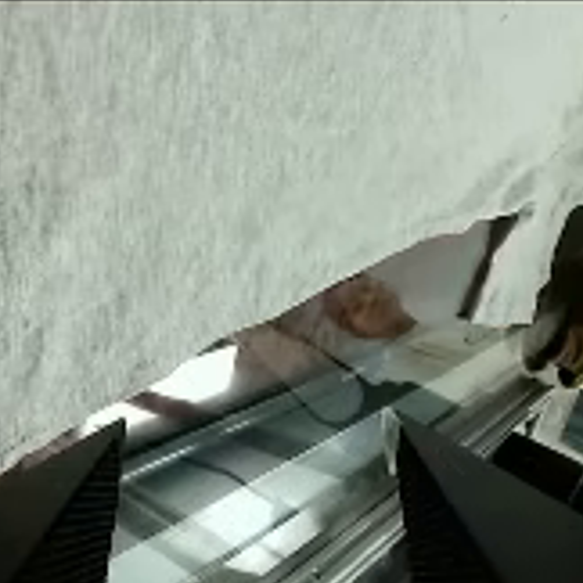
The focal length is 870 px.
Of the surface at (444,30) and the surface at (160,26), the one nearer the lens is the surface at (160,26).
Of the surface at (203,98) and the surface at (361,332), the one nearer the lens is the surface at (203,98).
Of the surface at (300,228) and the surface at (563,340), the one nearer the lens is the surface at (300,228).
